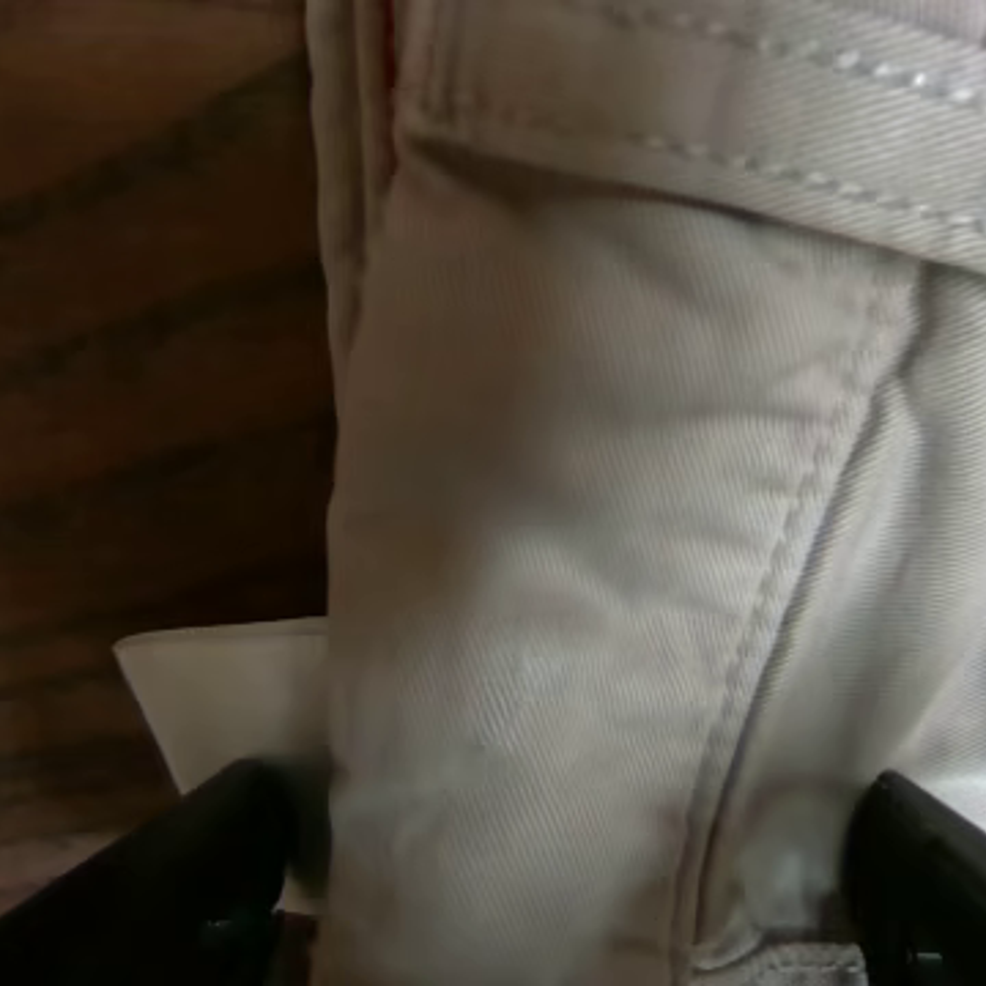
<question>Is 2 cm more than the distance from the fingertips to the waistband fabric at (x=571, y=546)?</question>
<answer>no</answer>
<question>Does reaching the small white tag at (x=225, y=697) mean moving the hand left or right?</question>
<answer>left</answer>
